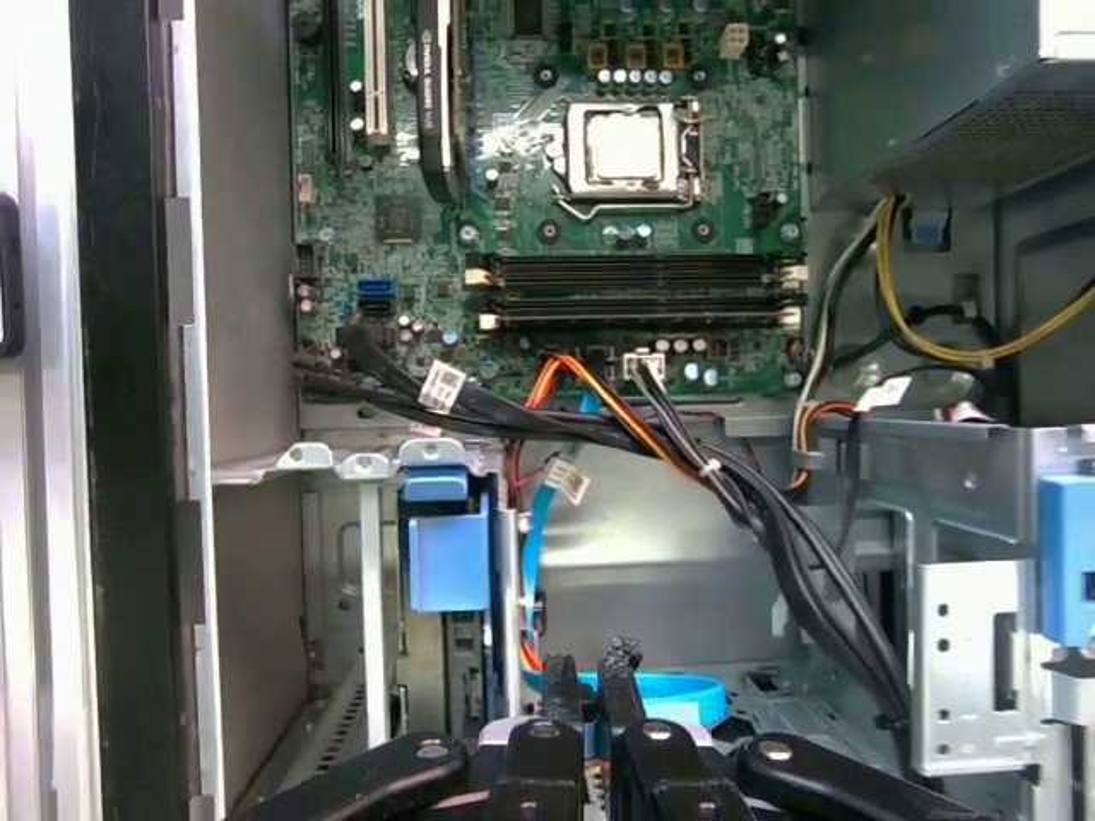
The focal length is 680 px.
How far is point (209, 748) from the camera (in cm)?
17.3
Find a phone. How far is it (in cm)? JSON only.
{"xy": [12, 332], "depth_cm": 32.0}
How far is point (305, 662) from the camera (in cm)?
31.8
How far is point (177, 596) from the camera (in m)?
0.17
